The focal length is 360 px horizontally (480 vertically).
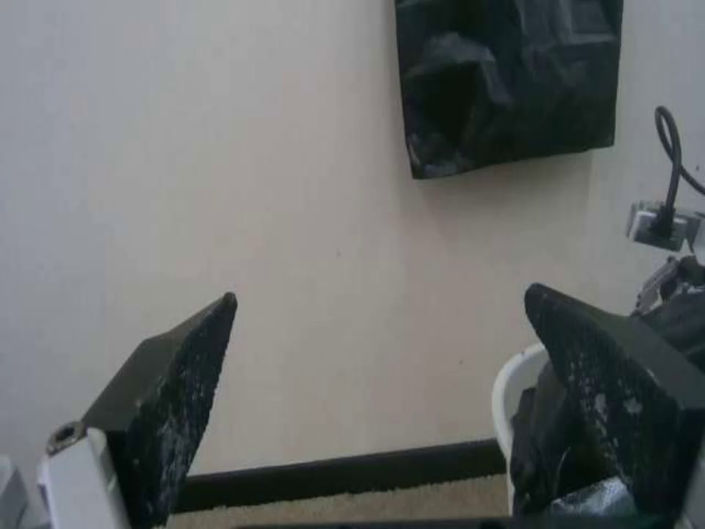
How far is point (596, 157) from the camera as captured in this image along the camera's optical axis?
0.523 m

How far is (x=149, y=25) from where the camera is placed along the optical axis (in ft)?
1.424

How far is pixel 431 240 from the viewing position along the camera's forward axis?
559 millimetres

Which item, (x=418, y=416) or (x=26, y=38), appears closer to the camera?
(x=26, y=38)

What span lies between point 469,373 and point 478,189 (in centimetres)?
23.3

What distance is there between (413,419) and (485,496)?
15.5 centimetres

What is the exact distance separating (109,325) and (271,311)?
241mm

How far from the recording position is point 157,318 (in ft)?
1.759

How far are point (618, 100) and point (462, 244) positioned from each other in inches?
10.01

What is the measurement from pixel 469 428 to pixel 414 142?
388mm

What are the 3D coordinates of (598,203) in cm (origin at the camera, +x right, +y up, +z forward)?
(37.2, 7.3, 53.8)

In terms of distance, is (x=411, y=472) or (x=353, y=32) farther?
(x=411, y=472)

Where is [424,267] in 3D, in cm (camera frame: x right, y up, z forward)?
(11.4, 0.1, 57.0)

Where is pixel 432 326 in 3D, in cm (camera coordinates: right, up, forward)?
(13.1, -7.3, 59.2)

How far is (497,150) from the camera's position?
1.614 ft

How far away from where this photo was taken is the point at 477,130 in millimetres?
473

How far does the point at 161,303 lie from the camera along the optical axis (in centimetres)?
53.0

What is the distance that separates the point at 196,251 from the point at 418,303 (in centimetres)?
34.6

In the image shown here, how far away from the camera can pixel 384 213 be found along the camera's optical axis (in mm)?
530

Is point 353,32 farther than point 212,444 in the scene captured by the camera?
No

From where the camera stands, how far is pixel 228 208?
499 mm
